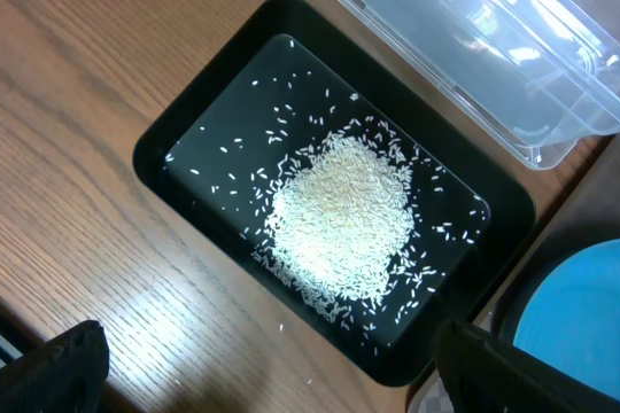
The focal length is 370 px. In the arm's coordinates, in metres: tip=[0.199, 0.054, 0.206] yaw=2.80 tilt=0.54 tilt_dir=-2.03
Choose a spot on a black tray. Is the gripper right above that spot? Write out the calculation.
Black tray: pixel (222, 110)
Where the gripper would land: (250, 268)
Gap right in the picture ≈ -0.026 m
Gap up in the picture ≈ 0.132 m
Picture right, in the arm's axes = (cos(yaw), sin(yaw)) = (cos(2.80), sin(2.80)) = (-0.942, 0.335)
Picture up, in the arm's axes = (-sin(yaw), cos(yaw)) = (-0.335, -0.942)
Move = gap right × picture right + gap up × picture up = -0.026 × (-0.942, 0.335) + 0.132 × (-0.335, -0.942) = (-0.020, -0.133) m
New position = tip + move = (0.199, 0.054) + (-0.020, -0.133) = (0.179, -0.079) m
Length of the move = √((-0.020)² + (-0.133)²) = 0.134 m
Lined up (within 0.02 m)? 0.134 ≥ 0.02, so no
